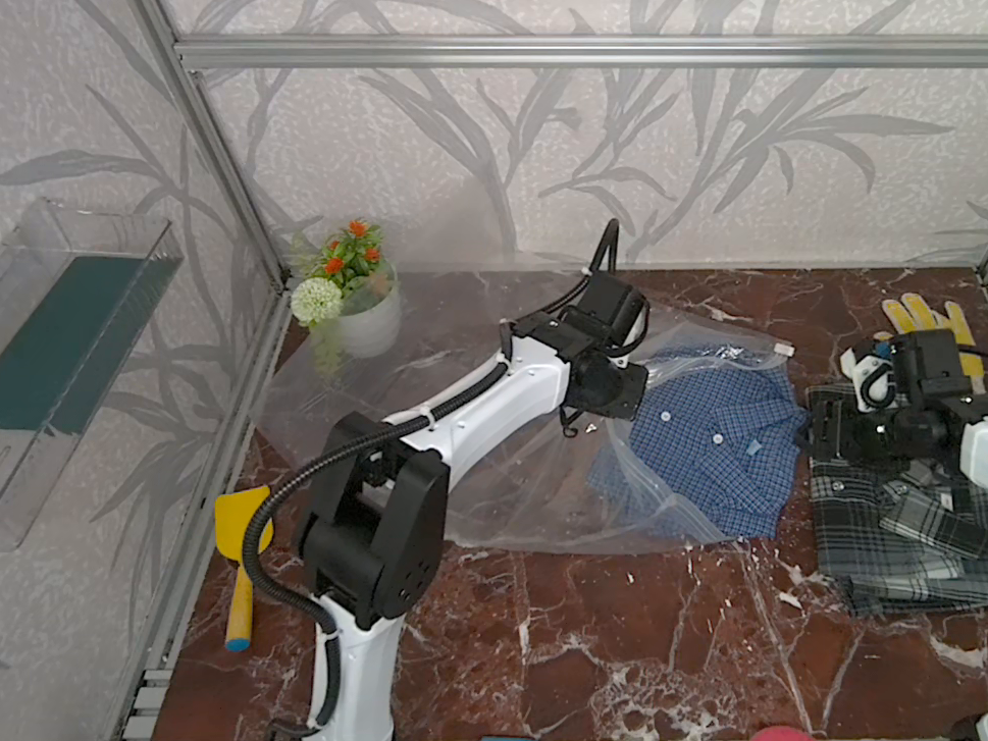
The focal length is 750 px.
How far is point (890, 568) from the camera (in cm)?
88.7
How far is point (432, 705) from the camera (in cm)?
81.2
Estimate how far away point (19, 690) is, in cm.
73.5
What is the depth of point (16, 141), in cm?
73.3
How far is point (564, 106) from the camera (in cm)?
104.4
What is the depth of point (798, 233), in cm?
122.9
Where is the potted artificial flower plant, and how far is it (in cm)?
(352, 305), 100.7 cm
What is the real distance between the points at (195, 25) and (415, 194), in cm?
35.4
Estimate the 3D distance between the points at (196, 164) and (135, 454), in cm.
40.6
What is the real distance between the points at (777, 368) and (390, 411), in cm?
54.1
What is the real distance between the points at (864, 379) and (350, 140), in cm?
77.3
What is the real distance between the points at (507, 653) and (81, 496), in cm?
49.9
